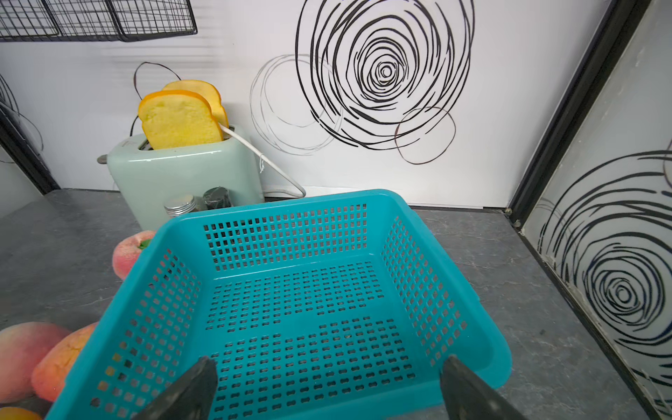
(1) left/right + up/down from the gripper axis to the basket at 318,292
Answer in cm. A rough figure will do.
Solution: Go 2 cm left and 18 cm down.
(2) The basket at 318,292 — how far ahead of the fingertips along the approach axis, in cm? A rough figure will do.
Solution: 20 cm along the approach axis.
